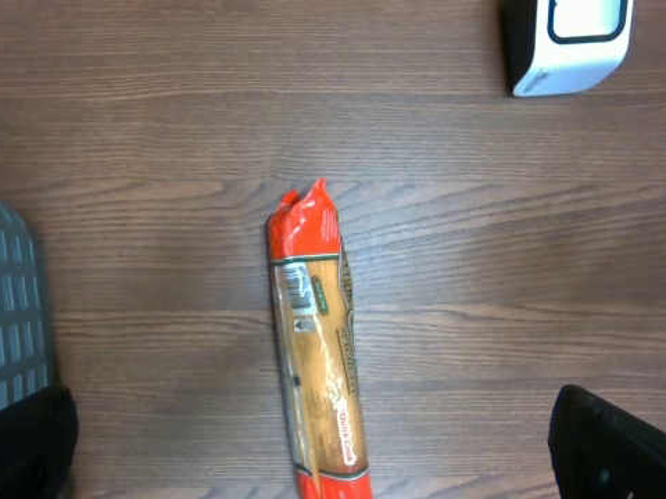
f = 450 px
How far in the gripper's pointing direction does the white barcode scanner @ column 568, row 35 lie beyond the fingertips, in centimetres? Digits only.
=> 36.9
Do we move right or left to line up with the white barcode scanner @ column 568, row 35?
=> right
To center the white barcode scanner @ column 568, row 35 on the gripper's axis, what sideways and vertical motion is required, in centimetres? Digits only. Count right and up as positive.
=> 23.0, 7.0
